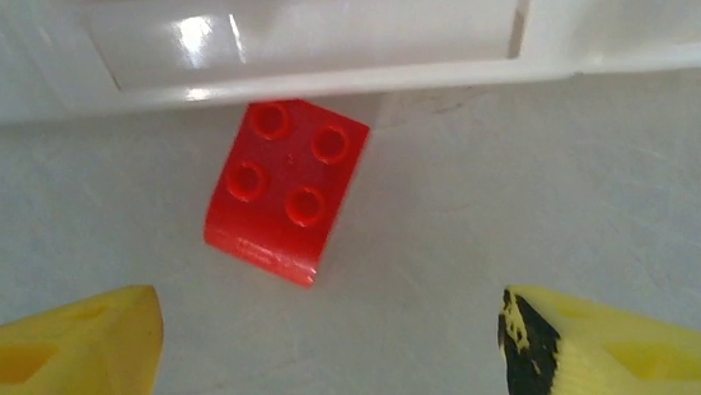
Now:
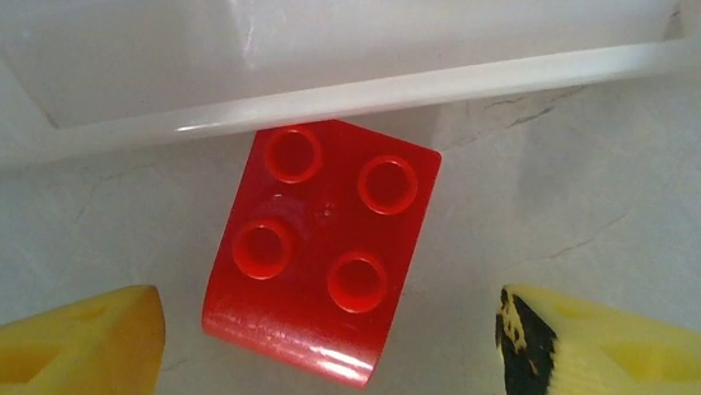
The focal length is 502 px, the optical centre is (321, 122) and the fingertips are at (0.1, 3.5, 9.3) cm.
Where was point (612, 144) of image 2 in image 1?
[504, 133]
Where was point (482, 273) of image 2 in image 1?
[404, 217]
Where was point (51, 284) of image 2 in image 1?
[101, 205]
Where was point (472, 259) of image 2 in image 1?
[397, 206]
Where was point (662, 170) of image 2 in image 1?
[539, 154]
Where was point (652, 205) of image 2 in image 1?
[530, 179]
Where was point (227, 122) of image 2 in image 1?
[230, 95]
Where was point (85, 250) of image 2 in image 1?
[126, 182]
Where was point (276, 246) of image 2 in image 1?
[255, 180]
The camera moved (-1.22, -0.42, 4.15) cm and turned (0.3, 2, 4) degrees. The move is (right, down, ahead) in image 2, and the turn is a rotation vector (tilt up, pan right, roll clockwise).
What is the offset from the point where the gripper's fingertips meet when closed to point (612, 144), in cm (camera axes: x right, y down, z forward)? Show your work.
Match in image 1: (504, 133)
Lens distortion: small
Without the rotation = (504, 133) rotated by (-0.3, -2, -4) degrees = (485, 123)
Parallax in x = 485 - 612 = -127 px
Pixels from centre = 485 - 321 = 164 px
Depth = (focal length * move right - pixels from centre * move ahead) / parallax = (502 * (-1.22) - 164 * 4.15) / (-127) = (-612.44 - 680.6) / (-127) = -1293.04 / (-127) = 10.2 cm
Right of the camera = (x - centre x) * depth / focal length = (612 - 321) * 10.2 / 502 = 5.9 cm
Down from the camera = (y - centre y) * depth / focal length = (144 - 122) * 10.2 / 502 = 0.4 cm
Offset = (right, down, depth) - fingertips = (5.9, 0.4, 10.2) - (0.1, 3.5, 9.3) = (5.8, -3.1, 0.9) cm
If I closed now, would that point be between the fingertips? no
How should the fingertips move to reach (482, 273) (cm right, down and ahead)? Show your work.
Match in image 1: (404, 217)
Lens distortion: small
Without the rotation = (404, 217) rotated by (-0.3, -2, -4) degrees = (393, 214)
Parallax in x = 393 - 482 = -89 px
Pixels from centre = 393 - 321 = 72 px
Depth = (focal length * move right - pixels from centre * move ahead) / parallax = (502 * (-1.22) - 72 * 4.15) / (-89) = (-612.44 - 298.8) / (-89) = -911.24 / (-89) = 10.2 cm
Right of the camera = (x - centre x) * depth / focal length = (482 - 321) * 10.2 / 502 = 3.3 cm
Down from the camera = (y - centre y) * depth / focal length = (273 - 122) * 10.2 / 502 = 3.1 cm
Offset = (right, down, depth) - fingertips = (3.3, 3.1, 10.2) - (0.1, 3.5, 9.3) = (3.2, -0.4, 0.9) cm
If I closed now, would that point be between the fingertips? maybe
